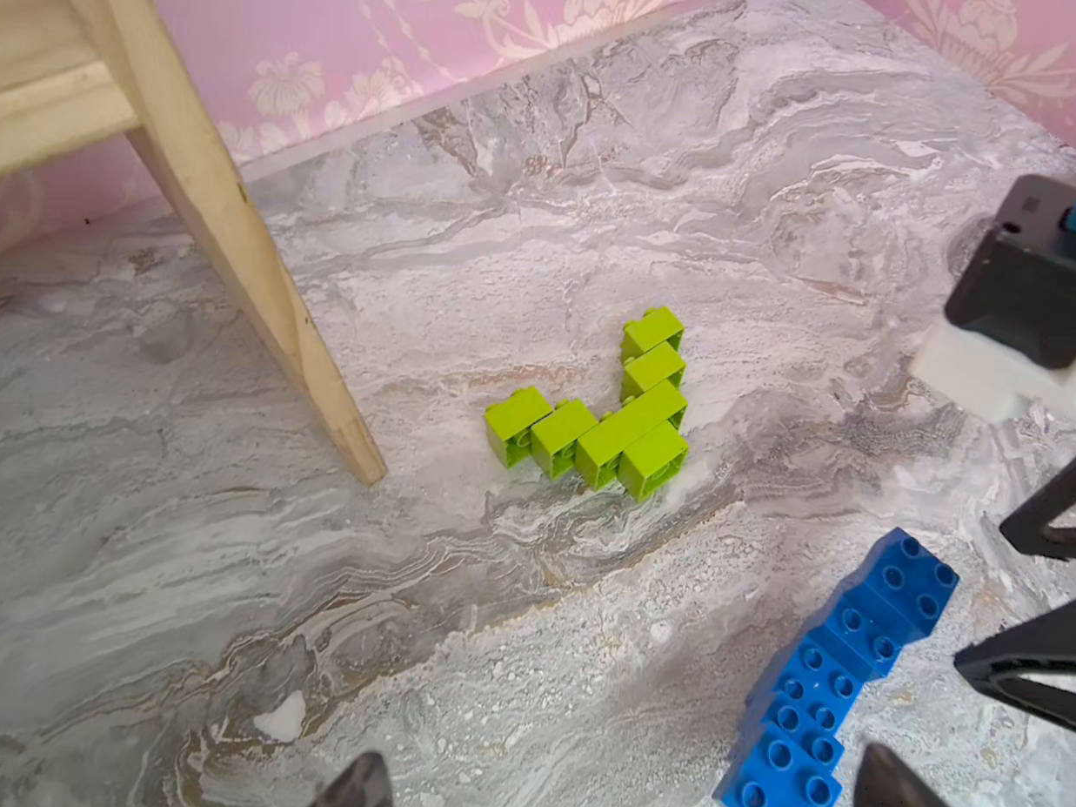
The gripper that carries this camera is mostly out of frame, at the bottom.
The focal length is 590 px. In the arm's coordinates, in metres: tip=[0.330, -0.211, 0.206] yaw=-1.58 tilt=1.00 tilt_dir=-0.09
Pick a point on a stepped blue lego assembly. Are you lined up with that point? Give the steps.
Stepped blue lego assembly: at (780, 791)
Where the gripper would land if lowered vertically: (574, 794)
Gap right in the image ≈ 0.068 m
Gap up in the image ≈ 0.000 m
Image right, in the arm's axes = (cos(yaw), sin(yaw)) = (cos(-1.58), sin(-1.58)) = (-0.009, -1.000)
Image up, in the arm's axes = (-sin(yaw), cos(yaw)) = (1.000, -0.009)
Move = gap right × image right + gap up × image up = 0.068 × (-0.009, -1.000) + 0.000 × (1.000, -0.009) = (-0.001, -0.068) m
Goal = tip + move = (0.330, -0.211) + (-0.001, -0.068) = (0.329, -0.279) m
Distance to move = √((-0.001)² + (-0.068)²) = 0.068 m
Lined up (within 0.02 m)? 0.068 ≥ 0.02, so no
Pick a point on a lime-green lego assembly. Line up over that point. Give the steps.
Lime-green lego assembly: at (652, 458)
Where the gripper would land if lowered vertically: (574, 794)
Gap right in the image ≈ 0.034 m
Gap up in the image ≈ 0.144 m
Image right, in the arm's axes = (cos(yaw), sin(yaw)) = (cos(-1.58), sin(-1.58)) = (-0.009, -1.000)
Image up, in the arm's axes = (-sin(yaw), cos(yaw)) = (1.000, -0.009)
Move = gap right × image right + gap up × image up = 0.034 × (-0.009, -1.000) + 0.144 × (1.000, -0.009) = (0.144, -0.035) m
Goal = tip + move = (0.330, -0.211) + (0.144, -0.035) = (0.474, -0.246) m
Distance to move = √(0.144² + (-0.035)²) = 0.148 m
Lined up already (within 0.02 m)? 0.148 ≥ 0.02, so no
